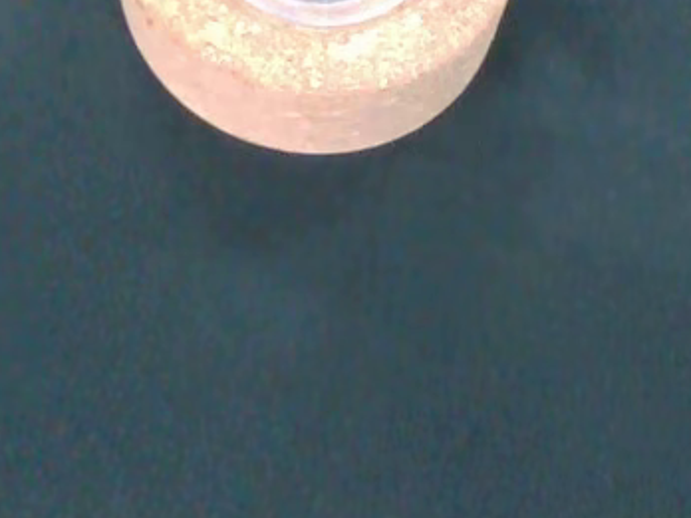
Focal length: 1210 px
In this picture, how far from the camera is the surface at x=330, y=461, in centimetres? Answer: 22.8 cm
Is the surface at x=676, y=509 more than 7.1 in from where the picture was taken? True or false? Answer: true
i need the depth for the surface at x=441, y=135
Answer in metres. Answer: 0.248 m
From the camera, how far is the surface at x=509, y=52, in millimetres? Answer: 255 mm
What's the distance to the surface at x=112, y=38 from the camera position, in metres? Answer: 0.249 m
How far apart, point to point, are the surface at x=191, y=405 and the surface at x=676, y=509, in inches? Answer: 3.7 in
